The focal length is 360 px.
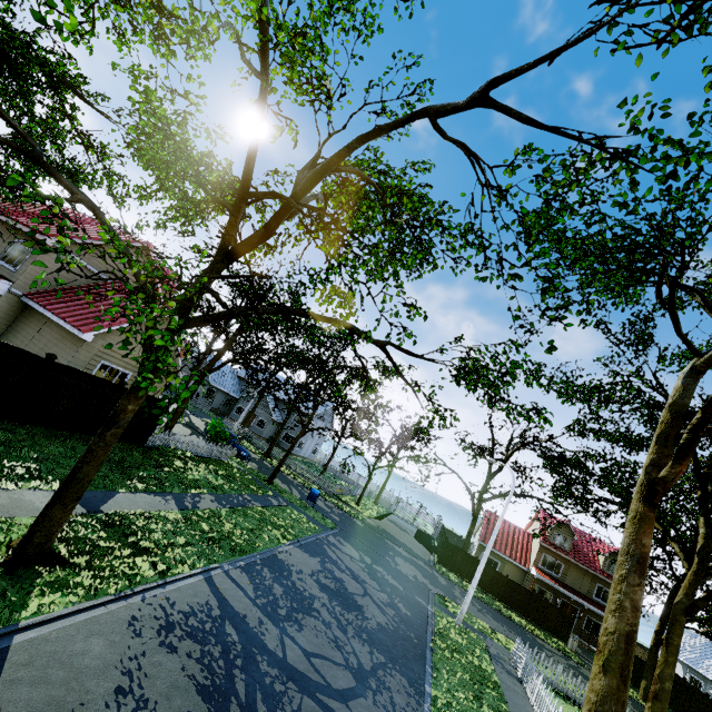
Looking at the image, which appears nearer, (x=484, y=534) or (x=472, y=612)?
(x=472, y=612)

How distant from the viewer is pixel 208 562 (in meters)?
10.7

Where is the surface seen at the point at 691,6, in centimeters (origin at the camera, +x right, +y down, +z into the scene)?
(372, -388, 395)

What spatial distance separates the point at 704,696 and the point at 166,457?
42.1 meters

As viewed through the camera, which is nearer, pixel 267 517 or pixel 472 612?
pixel 267 517

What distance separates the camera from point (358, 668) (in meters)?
9.77

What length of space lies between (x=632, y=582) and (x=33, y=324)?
28985mm

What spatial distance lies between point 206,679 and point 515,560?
3869 centimetres

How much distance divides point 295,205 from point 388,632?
1458cm

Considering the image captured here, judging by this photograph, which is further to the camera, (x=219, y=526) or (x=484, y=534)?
(x=484, y=534)

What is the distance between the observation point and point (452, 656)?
45.3ft

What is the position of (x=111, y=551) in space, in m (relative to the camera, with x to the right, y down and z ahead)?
(-5.87, 4.70, 8.56)

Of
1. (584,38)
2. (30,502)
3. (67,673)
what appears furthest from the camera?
(30,502)

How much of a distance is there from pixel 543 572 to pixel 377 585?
26675mm

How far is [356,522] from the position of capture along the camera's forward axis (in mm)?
30469

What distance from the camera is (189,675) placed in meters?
6.54

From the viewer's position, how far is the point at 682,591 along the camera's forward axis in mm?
18984

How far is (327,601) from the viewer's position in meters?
12.7

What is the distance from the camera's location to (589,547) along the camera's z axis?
36906mm

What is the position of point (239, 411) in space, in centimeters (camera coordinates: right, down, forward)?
(-1640, 777, 5022)

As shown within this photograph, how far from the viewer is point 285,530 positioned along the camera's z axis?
1744 cm

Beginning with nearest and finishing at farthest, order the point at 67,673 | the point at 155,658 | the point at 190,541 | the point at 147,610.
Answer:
the point at 67,673 < the point at 155,658 < the point at 147,610 < the point at 190,541

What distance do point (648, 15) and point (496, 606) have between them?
3458cm
